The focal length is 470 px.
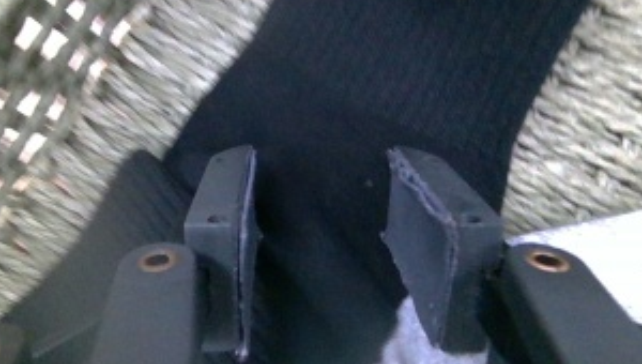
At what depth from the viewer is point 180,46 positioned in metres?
0.135

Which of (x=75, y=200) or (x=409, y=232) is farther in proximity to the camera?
(x=75, y=200)

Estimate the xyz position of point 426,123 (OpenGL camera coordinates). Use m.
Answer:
(0.023, 0.013, -0.104)

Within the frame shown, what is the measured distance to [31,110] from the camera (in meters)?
0.116

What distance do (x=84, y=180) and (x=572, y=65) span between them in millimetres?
141

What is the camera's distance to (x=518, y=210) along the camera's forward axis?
12.2 cm

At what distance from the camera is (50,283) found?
12.3 cm

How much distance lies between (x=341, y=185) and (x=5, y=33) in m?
0.082

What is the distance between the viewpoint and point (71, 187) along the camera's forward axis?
136 millimetres

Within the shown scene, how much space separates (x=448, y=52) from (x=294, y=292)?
6.3 centimetres

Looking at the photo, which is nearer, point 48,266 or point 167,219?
point 167,219

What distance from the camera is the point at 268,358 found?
0.352ft

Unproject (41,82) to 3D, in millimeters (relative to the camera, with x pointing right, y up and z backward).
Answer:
(-72, 26, -113)

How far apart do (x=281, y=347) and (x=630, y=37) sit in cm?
11.6

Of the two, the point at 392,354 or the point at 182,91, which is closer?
the point at 392,354

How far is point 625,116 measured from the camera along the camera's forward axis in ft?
0.400

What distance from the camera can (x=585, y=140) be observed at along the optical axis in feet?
0.404

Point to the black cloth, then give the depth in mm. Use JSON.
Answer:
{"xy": [429, 37], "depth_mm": 102}
